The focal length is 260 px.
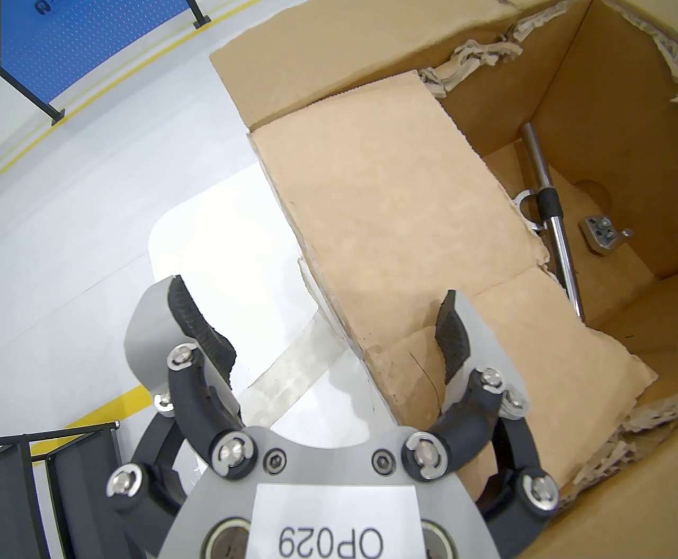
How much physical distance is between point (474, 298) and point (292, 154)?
12.5 centimetres

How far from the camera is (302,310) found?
28.2 cm

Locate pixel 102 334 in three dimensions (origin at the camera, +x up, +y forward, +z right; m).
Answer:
(-0.229, 1.112, -1.037)

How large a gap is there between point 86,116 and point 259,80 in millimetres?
2637

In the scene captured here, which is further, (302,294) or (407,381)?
(302,294)

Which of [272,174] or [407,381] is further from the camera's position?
[272,174]

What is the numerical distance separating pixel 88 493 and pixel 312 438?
4.175 feet

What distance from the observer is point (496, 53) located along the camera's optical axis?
0.169 m

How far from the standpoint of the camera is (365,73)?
154 millimetres

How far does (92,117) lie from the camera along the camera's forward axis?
1714mm

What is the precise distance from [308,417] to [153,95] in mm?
2289

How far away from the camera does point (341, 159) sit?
5.59 inches

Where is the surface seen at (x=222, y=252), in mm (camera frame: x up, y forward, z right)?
(42, 325, -137)

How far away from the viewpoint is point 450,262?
126mm

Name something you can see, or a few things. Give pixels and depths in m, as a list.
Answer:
- rod (555, 227): 0.231 m
- small metal bracket (600, 233): 0.237 m

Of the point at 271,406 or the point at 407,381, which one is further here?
the point at 271,406

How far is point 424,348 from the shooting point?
0.116 meters

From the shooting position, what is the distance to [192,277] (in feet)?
1.050
